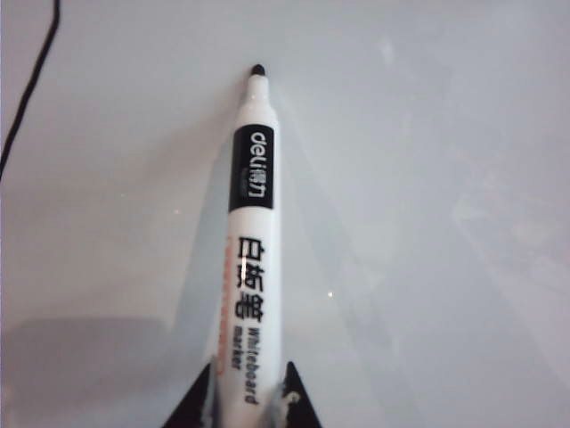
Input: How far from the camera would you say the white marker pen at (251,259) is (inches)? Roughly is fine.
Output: about 4in
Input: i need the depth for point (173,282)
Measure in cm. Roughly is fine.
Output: about 17cm
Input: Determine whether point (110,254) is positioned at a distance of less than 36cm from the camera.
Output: yes
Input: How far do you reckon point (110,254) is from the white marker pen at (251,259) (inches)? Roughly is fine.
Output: about 4in
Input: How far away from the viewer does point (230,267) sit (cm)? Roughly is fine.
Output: about 10cm
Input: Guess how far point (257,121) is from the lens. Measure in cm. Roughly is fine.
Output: about 12cm
